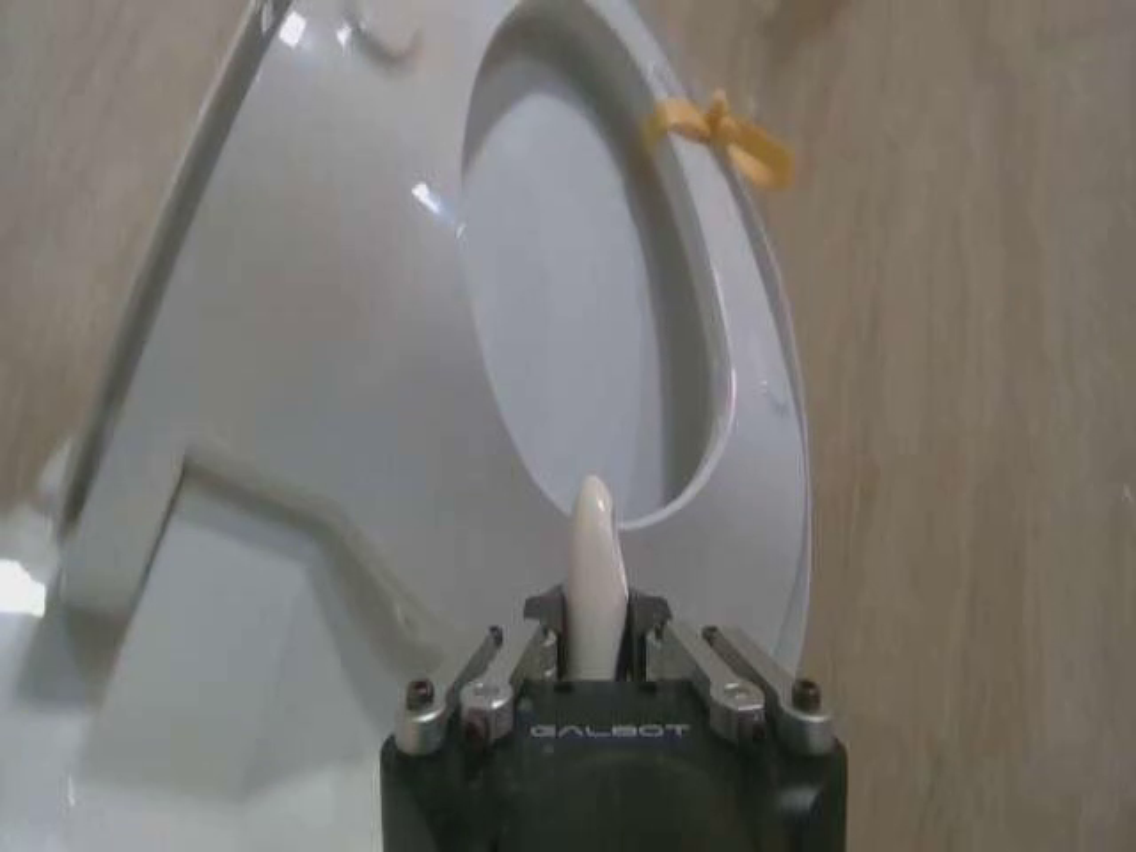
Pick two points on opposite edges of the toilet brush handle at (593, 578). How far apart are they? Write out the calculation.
Actual size ≈ 1.9 cm
Edge pixels: (567, 578), (627, 578)
Size in pixels = 627 − 567 = 60 px
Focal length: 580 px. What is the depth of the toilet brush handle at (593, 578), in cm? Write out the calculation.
Distance from the camera = focal length × actual size ÷ size in pixels = 580 × 1.9 ÷ 60 = 18.4 cm
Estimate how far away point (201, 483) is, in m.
0.21
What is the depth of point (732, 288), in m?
0.41
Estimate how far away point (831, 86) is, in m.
0.90
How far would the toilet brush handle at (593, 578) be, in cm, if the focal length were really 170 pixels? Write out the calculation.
Distance from the camera = focal length × actual size ÷ size in pixels = 170 × 1.9 ÷ 60 = 5.4 cm
